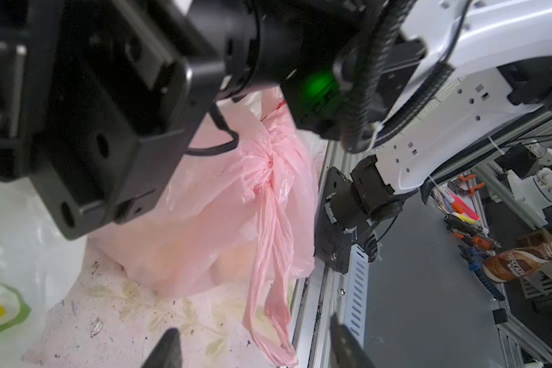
### I need the distance from the fingertips to the knot near (267, 162). Roughly is fine. Tell me briefly.
roughly 7 in

### Would you say the pink bag near (214, 205) is left or right of the gripper? Tell me briefly.
Left, I think.

### how far do the fingers have to go forward to get to the pink bag near (214, 205)
Roughly is fine. Tell me briefly.
Close to 7 in.

